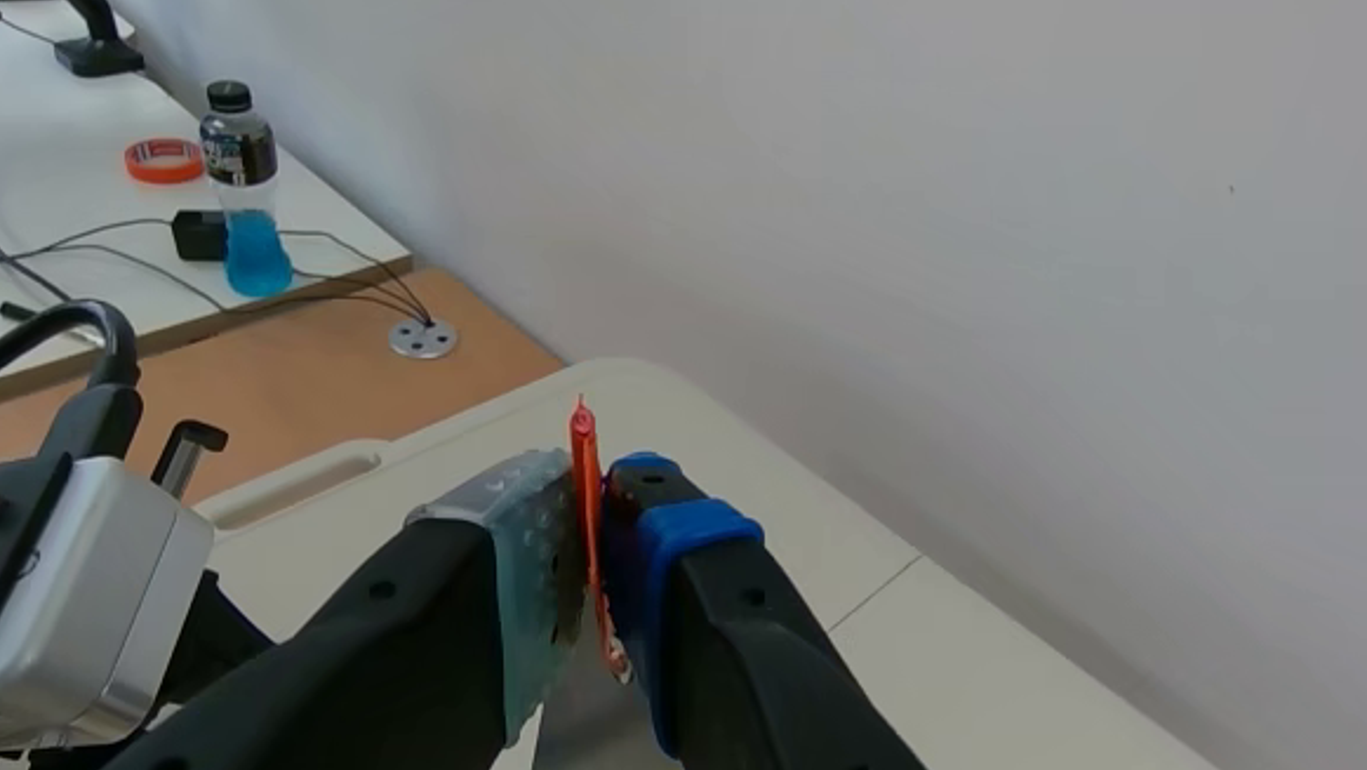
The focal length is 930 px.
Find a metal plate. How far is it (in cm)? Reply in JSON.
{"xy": [412, 340], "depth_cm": 100.9}
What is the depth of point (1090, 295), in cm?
58.2
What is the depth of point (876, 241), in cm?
67.8
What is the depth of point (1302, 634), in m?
0.57
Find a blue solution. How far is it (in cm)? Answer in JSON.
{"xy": [259, 271], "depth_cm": 100.8}
